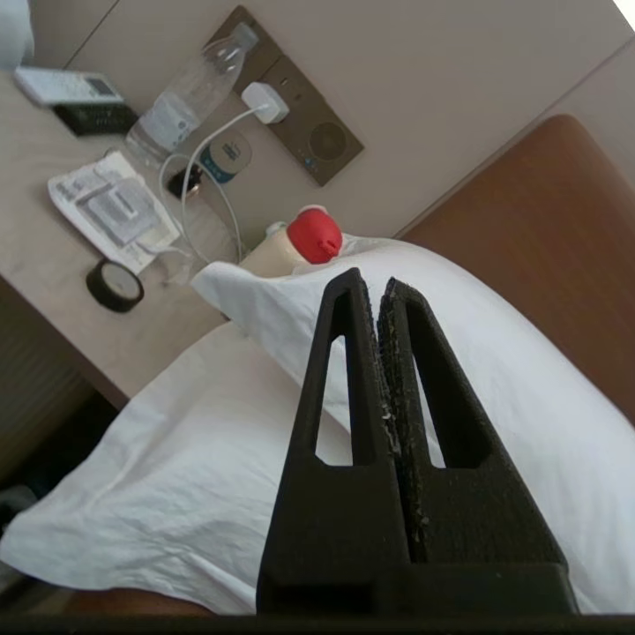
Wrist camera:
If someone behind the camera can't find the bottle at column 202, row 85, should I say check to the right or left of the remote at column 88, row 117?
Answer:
right
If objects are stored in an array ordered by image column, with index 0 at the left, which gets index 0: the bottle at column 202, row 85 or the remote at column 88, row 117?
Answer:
the remote
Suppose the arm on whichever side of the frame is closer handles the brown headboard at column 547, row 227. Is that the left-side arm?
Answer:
no
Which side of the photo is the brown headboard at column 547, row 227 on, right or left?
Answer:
right
